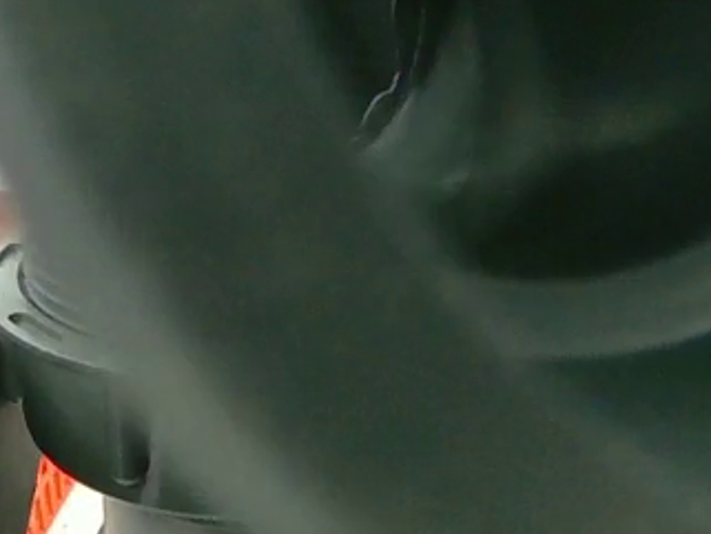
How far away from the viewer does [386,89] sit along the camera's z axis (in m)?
0.11

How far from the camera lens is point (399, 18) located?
0.11 m

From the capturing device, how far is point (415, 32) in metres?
0.11

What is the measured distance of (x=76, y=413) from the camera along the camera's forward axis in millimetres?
106
